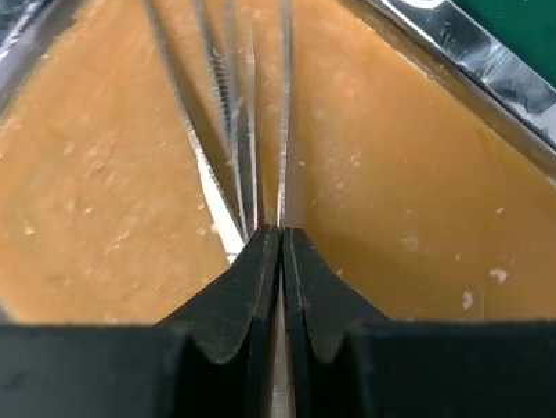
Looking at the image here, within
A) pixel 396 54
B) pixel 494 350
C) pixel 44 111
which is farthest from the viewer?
pixel 44 111

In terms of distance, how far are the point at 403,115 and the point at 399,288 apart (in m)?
0.05

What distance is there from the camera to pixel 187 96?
0.566ft

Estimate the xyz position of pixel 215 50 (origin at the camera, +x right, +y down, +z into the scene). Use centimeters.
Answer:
(-2.0, -5.0, 16.8)

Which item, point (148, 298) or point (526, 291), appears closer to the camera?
point (526, 291)

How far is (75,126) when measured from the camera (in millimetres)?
180

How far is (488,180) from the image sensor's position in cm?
15.9

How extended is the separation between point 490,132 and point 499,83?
0.048ft

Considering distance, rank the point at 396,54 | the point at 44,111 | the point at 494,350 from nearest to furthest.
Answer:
the point at 494,350 < the point at 396,54 < the point at 44,111

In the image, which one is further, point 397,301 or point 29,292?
point 29,292

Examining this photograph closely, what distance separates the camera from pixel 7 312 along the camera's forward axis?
0.19m

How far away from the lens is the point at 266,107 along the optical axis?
16.8 cm

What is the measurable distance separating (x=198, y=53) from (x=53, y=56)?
0.166 feet

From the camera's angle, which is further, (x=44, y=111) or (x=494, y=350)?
(x=44, y=111)

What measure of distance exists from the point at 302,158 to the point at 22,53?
0.326 ft

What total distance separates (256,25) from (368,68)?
0.122ft

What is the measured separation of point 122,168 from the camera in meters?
0.18

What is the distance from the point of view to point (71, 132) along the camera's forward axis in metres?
0.18

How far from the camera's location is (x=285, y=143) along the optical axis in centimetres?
16.8

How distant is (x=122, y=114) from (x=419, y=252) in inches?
4.10

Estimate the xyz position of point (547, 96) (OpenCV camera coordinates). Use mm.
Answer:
(75, -31, 148)

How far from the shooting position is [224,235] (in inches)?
6.91

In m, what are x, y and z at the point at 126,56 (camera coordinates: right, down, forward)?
(-0.049, -0.050, 0.174)
